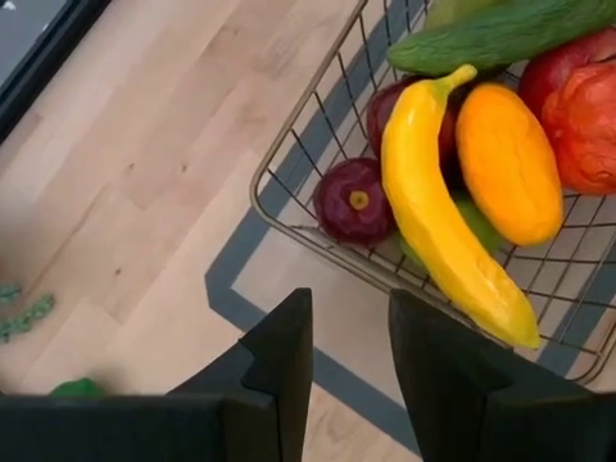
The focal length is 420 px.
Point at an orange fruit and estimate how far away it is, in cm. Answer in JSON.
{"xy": [511, 162], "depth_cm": 24.6}
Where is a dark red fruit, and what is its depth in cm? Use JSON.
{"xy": [354, 199], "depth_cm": 28.5}
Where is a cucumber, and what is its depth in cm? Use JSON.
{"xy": [501, 31], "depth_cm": 27.3}
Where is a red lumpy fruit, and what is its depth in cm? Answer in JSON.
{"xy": [610, 122], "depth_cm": 23.2}
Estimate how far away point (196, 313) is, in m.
0.363
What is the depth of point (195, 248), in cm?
37.0
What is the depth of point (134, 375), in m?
0.361
